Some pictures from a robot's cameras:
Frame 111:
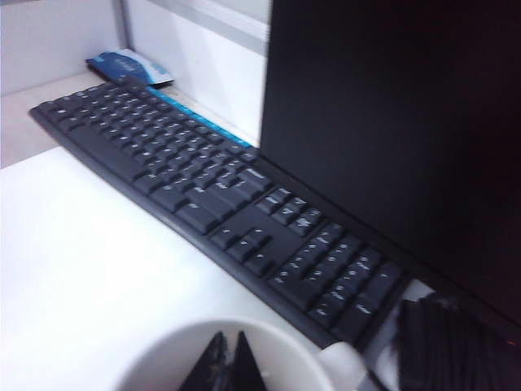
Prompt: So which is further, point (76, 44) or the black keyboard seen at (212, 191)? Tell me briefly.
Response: Point (76, 44) is the more distant one.

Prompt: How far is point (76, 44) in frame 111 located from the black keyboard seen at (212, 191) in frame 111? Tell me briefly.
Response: About 18.0 inches apart.

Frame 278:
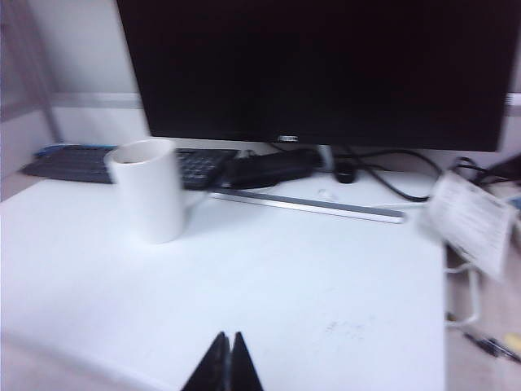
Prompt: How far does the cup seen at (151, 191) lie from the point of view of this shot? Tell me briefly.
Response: Roughly 18.4 inches from the viewpoint.

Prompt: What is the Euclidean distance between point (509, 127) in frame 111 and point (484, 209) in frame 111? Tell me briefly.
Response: Somewhere around 1.7 inches.

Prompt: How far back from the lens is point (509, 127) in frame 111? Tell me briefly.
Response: About 6.0 inches from the camera.

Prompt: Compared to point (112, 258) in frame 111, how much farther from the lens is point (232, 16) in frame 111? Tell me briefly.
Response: The gap is 7.0 inches.

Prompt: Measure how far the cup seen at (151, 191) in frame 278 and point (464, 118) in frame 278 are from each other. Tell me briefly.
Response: Somewhere around 15.4 inches.

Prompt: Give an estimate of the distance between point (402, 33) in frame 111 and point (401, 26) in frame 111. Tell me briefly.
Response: It's about 0.1 inches.

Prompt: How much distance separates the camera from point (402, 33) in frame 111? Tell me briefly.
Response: Around 6.5 inches.

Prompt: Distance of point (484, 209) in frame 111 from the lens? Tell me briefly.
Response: About 7.0 inches from the camera.

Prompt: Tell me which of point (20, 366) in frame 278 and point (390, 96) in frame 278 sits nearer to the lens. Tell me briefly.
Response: Pretty sure it's point (20, 366) in frame 278.

